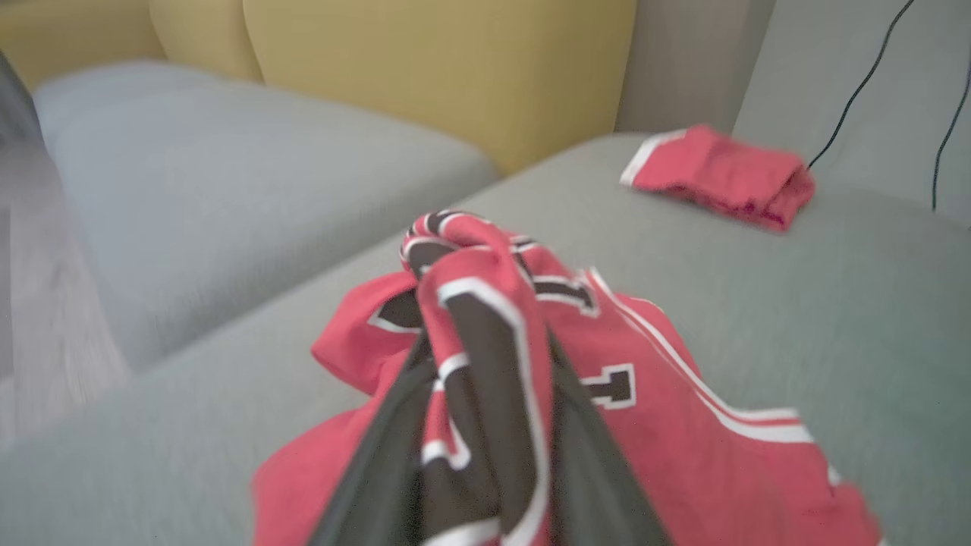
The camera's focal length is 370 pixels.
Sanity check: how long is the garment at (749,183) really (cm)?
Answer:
It's about 16.6 centimeters long.
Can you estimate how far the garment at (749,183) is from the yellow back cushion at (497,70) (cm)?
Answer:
Around 44.8 centimeters.
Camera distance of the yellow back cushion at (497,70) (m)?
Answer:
The camera is 0.612 meters from the yellow back cushion at (497,70).
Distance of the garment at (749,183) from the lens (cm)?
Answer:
32.9 centimeters from the camera.
